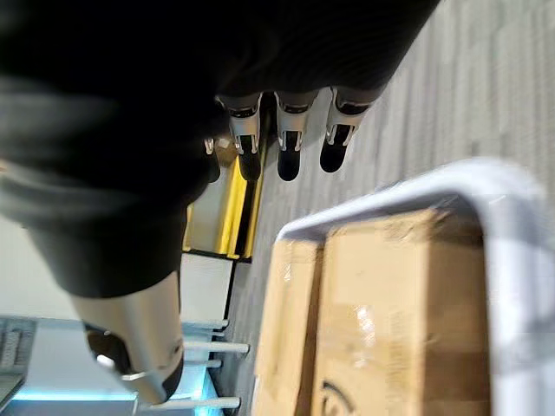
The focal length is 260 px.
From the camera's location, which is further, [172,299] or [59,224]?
[172,299]

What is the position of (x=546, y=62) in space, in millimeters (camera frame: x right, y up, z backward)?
(582, 328, -530)

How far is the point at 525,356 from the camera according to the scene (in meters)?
0.17

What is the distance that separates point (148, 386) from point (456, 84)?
95.3 cm

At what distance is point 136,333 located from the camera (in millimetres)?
80

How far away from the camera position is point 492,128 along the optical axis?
61.8 cm

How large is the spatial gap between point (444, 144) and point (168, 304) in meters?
0.86

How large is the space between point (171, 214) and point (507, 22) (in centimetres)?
95.0

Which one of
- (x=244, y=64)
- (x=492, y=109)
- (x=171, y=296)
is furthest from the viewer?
(x=492, y=109)

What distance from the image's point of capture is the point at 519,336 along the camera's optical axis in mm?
173

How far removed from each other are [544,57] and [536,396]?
0.72 m

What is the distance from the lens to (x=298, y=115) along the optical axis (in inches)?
5.50

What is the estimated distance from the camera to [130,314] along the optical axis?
7.6cm

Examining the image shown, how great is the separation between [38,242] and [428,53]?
1088 millimetres

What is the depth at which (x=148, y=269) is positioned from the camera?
6.8cm

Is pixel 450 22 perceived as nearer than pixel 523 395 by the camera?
No

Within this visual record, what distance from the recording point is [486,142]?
0.62 metres

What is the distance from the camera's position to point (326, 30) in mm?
61

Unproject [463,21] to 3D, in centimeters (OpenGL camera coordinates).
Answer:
(55.2, 56.2, -73.3)

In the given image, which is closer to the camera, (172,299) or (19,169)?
(19,169)

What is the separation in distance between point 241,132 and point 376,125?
1000mm

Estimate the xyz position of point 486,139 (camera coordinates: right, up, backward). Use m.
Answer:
(0.520, 0.189, -0.624)

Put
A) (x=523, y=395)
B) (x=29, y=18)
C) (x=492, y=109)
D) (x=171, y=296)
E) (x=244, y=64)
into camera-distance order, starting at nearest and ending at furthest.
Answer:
(x=29, y=18), (x=244, y=64), (x=171, y=296), (x=523, y=395), (x=492, y=109)
